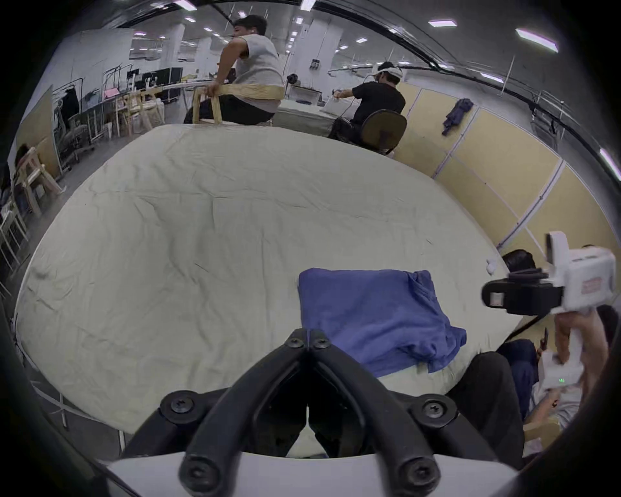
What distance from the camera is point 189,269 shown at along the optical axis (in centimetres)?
24.4

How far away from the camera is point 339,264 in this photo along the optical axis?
33.3 cm

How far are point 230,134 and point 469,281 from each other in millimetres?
1043

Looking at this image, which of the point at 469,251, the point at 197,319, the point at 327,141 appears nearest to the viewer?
the point at 197,319

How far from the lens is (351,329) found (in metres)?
0.23

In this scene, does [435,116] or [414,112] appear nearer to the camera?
[435,116]

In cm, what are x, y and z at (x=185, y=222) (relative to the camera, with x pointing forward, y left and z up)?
(29.5, 23.7, 5.2)

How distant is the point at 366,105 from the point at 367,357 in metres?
1.71

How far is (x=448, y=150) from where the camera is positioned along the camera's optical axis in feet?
4.42

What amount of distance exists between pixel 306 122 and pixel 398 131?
91.9 cm

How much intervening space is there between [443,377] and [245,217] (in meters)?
0.49

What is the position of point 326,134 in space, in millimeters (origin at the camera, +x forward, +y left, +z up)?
(1731, -170, 1245)

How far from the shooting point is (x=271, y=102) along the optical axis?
861 mm

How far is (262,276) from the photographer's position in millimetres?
277

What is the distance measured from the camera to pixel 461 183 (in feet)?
4.09

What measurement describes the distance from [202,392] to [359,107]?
1.86 metres

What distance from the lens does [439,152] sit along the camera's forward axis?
1458mm

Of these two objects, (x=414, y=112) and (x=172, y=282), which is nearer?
(x=172, y=282)

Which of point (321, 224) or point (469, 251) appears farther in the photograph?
point (469, 251)

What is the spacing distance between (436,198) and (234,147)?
99.4cm

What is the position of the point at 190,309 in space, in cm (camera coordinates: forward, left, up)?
(20.9, 16.5, -8.2)

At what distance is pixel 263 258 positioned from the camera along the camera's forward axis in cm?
29.9

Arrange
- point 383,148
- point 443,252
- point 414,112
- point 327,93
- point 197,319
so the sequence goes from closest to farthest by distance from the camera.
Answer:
point 197,319 < point 443,252 < point 383,148 < point 414,112 < point 327,93
